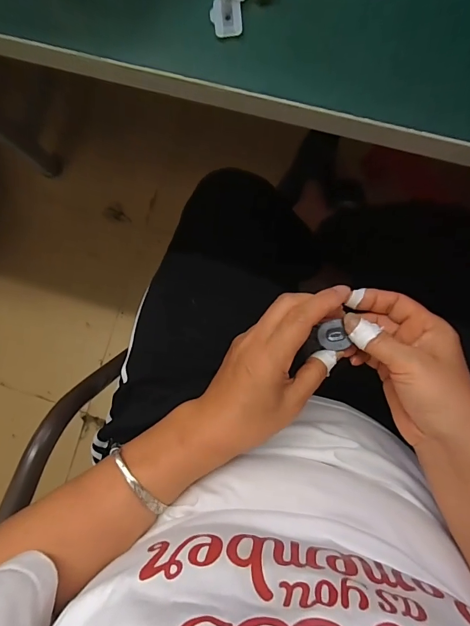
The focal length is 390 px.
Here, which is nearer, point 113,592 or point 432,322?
point 113,592

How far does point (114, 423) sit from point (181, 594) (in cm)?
28.1

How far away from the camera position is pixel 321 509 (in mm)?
284

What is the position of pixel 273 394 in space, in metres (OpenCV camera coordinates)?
(0.027, 0.058, 0.272)

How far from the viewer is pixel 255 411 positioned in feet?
0.91

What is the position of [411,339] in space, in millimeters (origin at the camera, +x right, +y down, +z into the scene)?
(137, 21, 305)

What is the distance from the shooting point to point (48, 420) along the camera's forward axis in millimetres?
381

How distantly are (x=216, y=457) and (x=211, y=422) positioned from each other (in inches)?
1.26

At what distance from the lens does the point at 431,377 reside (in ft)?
0.88

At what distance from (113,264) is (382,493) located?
86.9cm

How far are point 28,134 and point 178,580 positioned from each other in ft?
3.14

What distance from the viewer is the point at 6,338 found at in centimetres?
102.1

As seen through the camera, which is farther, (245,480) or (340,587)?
(245,480)

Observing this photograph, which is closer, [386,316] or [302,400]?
[302,400]

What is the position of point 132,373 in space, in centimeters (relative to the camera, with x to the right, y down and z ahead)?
(-12.6, 7.5, 46.6)

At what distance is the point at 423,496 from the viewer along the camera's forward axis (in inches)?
12.66

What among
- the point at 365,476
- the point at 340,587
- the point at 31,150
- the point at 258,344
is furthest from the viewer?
the point at 31,150

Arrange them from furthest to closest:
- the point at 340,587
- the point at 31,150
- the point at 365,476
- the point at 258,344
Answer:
the point at 31,150
the point at 365,476
the point at 258,344
the point at 340,587

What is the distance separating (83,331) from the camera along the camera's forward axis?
1.01 metres

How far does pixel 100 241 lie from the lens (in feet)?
3.33

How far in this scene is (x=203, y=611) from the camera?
0.581 ft

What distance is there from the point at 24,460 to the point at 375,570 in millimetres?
311

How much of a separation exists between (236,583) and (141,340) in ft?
1.05
